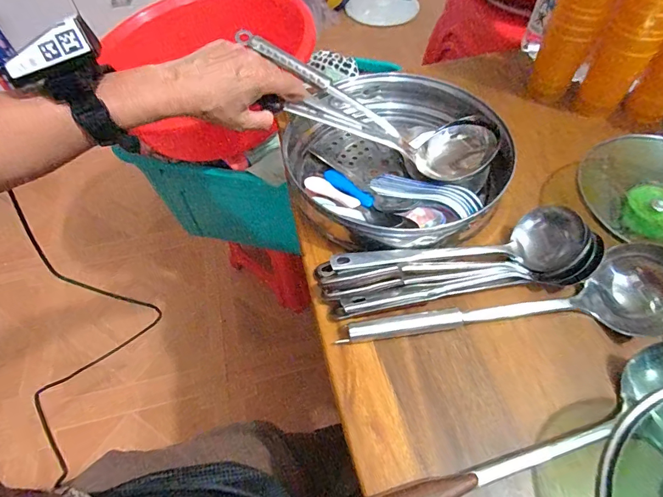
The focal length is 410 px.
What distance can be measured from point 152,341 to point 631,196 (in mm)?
1139

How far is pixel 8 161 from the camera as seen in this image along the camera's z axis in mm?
334

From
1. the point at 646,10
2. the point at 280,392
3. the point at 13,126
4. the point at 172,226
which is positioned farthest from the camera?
the point at 172,226

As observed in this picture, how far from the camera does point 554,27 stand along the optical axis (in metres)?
0.515

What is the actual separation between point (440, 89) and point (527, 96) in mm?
164

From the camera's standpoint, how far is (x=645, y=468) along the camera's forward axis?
0.311m

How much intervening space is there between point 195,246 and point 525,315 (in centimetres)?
111.5

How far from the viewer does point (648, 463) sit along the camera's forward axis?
0.311 meters

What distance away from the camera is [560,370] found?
0.357 metres

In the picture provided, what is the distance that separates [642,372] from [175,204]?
0.814 metres

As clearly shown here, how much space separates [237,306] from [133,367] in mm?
318

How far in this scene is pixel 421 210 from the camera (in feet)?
1.410

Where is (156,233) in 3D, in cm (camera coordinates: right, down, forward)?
(-58.2, -5.0, 135.0)

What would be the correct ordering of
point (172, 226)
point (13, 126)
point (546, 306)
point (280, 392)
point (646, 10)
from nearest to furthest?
point (13, 126), point (546, 306), point (646, 10), point (280, 392), point (172, 226)

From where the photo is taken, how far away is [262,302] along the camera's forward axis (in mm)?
1199

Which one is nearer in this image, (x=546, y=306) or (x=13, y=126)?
(x=13, y=126)

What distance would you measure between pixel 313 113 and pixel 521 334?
0.318m

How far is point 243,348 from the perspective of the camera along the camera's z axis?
114.2 cm

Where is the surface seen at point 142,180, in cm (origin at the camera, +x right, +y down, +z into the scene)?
(-66.1, -23.8, 142.5)

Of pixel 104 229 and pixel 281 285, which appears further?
pixel 104 229

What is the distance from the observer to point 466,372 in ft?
1.177

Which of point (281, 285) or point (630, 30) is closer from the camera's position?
point (630, 30)

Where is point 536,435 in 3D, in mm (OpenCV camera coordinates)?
(163, 149, 324)
